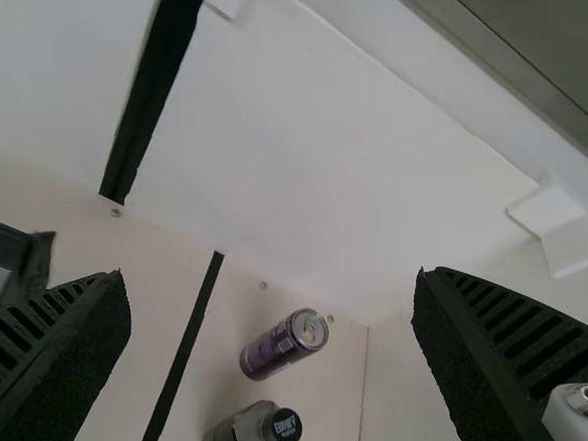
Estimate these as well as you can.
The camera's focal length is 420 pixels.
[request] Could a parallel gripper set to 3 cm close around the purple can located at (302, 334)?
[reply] No
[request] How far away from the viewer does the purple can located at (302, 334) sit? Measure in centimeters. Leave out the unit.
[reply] 51.8
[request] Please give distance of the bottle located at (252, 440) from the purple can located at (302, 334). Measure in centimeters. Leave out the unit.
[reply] 13.6
